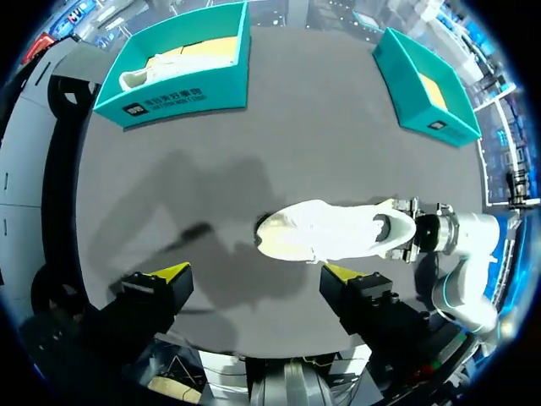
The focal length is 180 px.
What is the distance between the camera and the point at (344, 221)?
[A] 27 cm
[B] 58 cm
[C] 13 cm
[D] 123 cm
Answer: A
Need depth of the point at (226, 138) from the camera.
[A] 51 cm
[B] 71 cm
[C] 36 cm
Answer: C
How far do you reckon the point at (237, 175) is from the point at (407, 276)?
[A] 50 cm
[B] 33 cm
[C] 14 cm
[D] 22 cm
Answer: A
What is the distance between the point at (277, 126) and the point at (226, 138), measured point to point?
[A] 22 cm
[B] 3 cm
[C] 6 cm
[D] 11 cm
Answer: D
Guess how far the point at (277, 126) is from the lens.
[A] 24 cm
[B] 36 cm
Answer: B
